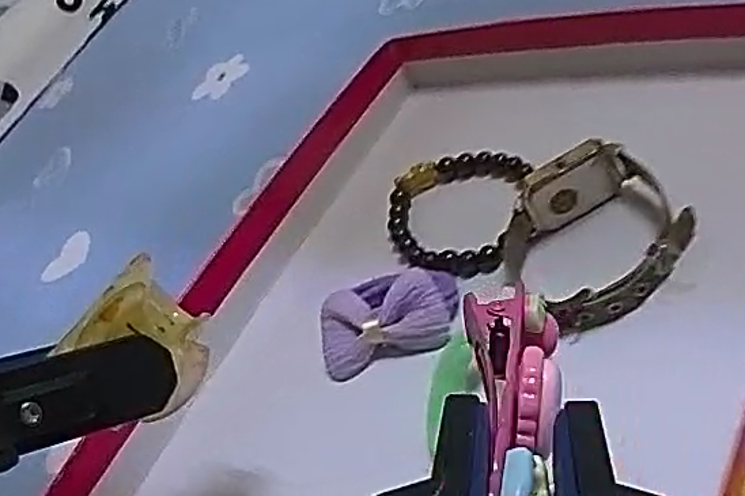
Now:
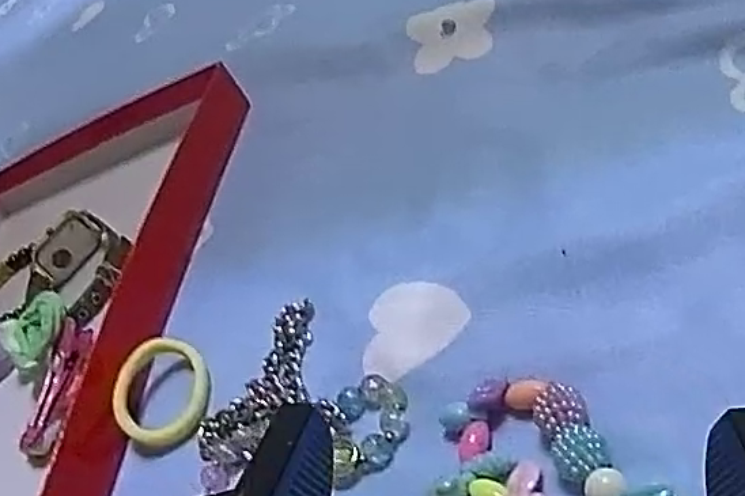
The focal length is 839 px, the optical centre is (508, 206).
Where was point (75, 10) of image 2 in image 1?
out of view
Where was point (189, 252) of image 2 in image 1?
out of view
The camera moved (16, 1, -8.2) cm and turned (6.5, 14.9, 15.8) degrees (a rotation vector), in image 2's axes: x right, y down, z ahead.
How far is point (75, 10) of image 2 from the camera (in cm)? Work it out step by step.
Match in image 1: out of view, so can't triangulate
Estimated depth ≈ 65.5 cm
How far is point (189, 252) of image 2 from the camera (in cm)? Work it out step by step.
Match in image 1: out of view, so can't triangulate
Estimated depth ≈ 32.1 cm
